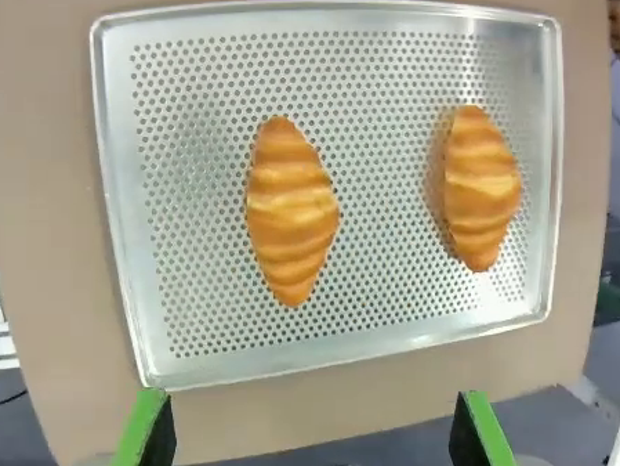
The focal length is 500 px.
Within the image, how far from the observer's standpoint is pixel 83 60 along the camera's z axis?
33.9 cm

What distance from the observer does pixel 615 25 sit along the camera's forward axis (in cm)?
49.4

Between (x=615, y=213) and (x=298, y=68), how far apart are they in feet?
5.378

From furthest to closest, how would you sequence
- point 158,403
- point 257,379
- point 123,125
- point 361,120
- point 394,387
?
point 394,387
point 257,379
point 361,120
point 123,125
point 158,403

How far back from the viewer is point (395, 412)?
1.572 ft

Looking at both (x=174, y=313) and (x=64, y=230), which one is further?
(x=174, y=313)

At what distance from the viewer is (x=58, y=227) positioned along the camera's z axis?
0.364 meters

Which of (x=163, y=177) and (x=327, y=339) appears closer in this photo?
(x=163, y=177)

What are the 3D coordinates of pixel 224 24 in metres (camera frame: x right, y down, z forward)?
(-0.065, -0.159, 0.355)

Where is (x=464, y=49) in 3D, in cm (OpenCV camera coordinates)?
(13.3, -16.0, 40.0)

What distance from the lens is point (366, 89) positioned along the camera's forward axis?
0.392m

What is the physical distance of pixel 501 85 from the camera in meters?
0.416

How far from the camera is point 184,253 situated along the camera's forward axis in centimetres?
39.2

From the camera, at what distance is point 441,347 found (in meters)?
0.470

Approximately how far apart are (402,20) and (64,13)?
269 mm

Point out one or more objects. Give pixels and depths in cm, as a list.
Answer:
- perforated tray [383,125]: 40.3 cm

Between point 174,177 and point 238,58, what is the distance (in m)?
0.104

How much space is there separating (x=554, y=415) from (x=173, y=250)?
6.253 feet
